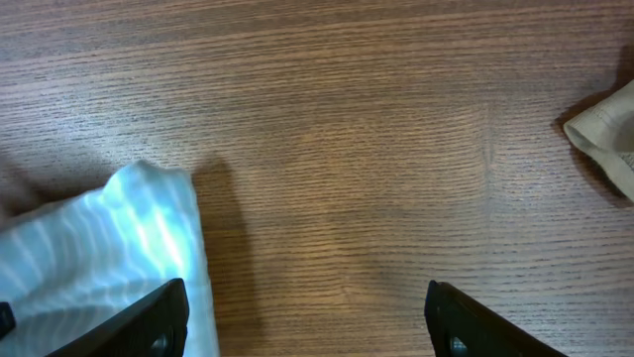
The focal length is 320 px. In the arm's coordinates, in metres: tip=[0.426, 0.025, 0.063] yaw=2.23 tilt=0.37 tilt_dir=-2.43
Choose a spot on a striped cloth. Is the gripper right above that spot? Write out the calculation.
Striped cloth: pixel (95, 249)
Where the gripper would land: (317, 235)
Offset right in the image ≈ -0.110 m
Offset up in the image ≈ -0.005 m
Image right, in the arm's axes = (cos(yaw), sin(yaw)) = (cos(2.23), sin(2.23)) = (-0.612, 0.790)
Image up, in the arm's axes = (-sin(yaw), cos(yaw)) = (-0.790, -0.612)
Move = offset right * image right + offset up * image up = -0.110 * (-0.612, 0.790) + (-0.005) * (-0.790, -0.612) = (0.071, -0.084) m
Target = tip + move = (0.426, 0.025) + (0.071, -0.084) = (0.497, -0.059) m
Distance to move = sqrt(0.071^2 + (-0.084)^2) = 0.110 m
Lined up (within 0.02 m)? 0.110 >= 0.02, so no
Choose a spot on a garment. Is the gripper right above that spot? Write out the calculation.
Garment: pixel (599, 130)
Where the gripper would land: (317, 235)
Offset right in the image ≈ 0.132 m
Offset up in the image ≈ 0.053 m
Image right, in the arm's axes = (cos(yaw), sin(yaw)) = (cos(2.23), sin(2.23)) = (-0.612, 0.790)
Image up, in the arm's axes = (-sin(yaw), cos(yaw)) = (-0.790, -0.612)
Move = offset right * image right + offset up * image up = 0.132 * (-0.612, 0.790) + 0.053 * (-0.790, -0.612) = (-0.123, 0.072) m
Target = tip + move = (0.426, 0.025) + (-0.123, 0.072) = (0.303, 0.097) m
Distance to move = sqrt((-0.123)^2 + 0.072^2) = 0.143 m
Lined up (within 0.02 m)? 0.143 >= 0.02, so no
